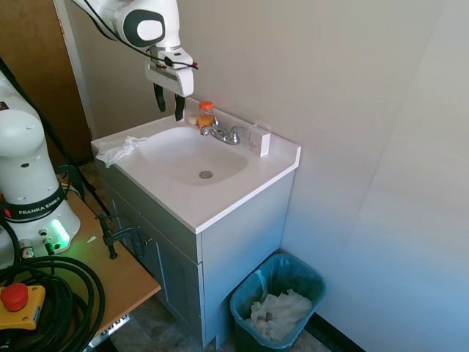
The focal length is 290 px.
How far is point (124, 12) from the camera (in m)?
0.674
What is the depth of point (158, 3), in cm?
70.9
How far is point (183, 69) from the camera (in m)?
0.791
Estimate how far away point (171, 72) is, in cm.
81.8
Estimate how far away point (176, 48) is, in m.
0.796
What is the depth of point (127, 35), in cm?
68.6
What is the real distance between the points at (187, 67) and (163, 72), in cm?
9.1
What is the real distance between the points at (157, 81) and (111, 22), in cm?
20.9
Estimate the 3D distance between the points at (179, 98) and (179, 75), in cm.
8.6
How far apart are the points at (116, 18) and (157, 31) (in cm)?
9.6
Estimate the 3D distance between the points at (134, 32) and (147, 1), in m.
0.086
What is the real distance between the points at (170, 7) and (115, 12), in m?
0.134
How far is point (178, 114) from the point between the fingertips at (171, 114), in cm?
5.3
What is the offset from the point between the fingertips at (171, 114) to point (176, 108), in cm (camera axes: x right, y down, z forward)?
2.8, -0.4, -5.4
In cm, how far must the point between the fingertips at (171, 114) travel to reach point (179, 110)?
6.2
